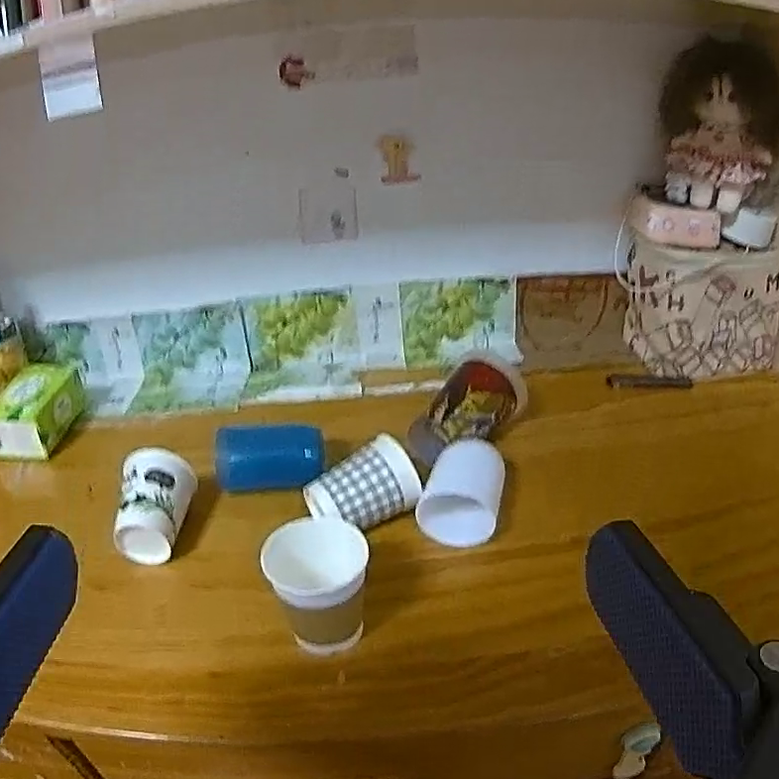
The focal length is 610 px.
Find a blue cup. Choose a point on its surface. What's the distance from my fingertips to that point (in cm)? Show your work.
Where the fingertips would meet: pixel (338, 518), depth ≈ 12.9 cm
Blue cup: pixel (271, 455), depth ≈ 55.9 cm
Forward = object depth - fingertip depth = 55.9 - 12.9 = 43.0 cm
Right of the fingertips ≈ -5.9 cm
Down from the fingertips ≈ 6.1 cm
Total distance = sqrt(forward^2 + right^2 + down^2) = sqrt(43.0^2 + (-5.9)^2 + 6.1^2) = 43.8 cm
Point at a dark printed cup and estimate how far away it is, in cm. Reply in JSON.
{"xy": [469, 400], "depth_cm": 58.0}
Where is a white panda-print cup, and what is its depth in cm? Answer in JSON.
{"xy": [154, 504], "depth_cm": 49.5}
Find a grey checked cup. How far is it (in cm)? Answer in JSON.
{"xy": [365, 482], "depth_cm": 49.7}
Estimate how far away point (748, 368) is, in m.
0.664
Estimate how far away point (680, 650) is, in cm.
7.4
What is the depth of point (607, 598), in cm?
10.1
